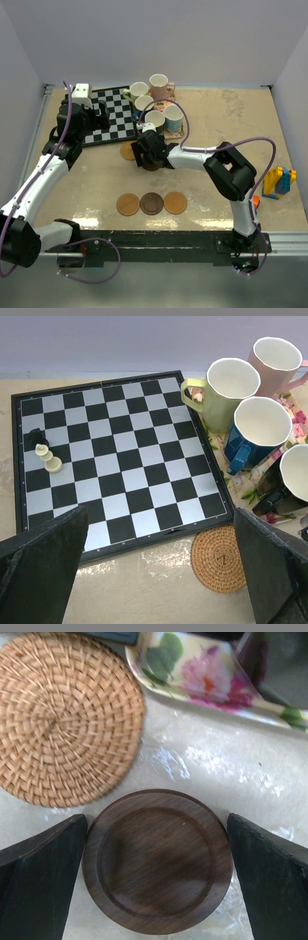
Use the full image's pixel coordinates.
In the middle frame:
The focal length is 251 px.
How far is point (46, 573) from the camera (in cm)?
9.8
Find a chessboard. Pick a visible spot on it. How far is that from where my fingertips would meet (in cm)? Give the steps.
Where the fingertips would meet: pixel (160, 513), depth ≈ 14.8 cm
Chessboard: pixel (119, 457), depth ≈ 40.8 cm
Forward = object depth - fingertip depth = 40.8 - 14.8 = 26.0 cm
Right of the fingertips ≈ -8.2 cm
Down from the fingertips ≈ -4.8 cm
Distance = √(forward² + right² + down²) = √(26.0² + (-8.2)² + (-4.8)²) = 27.7 cm
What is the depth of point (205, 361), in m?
0.537
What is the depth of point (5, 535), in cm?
36.1
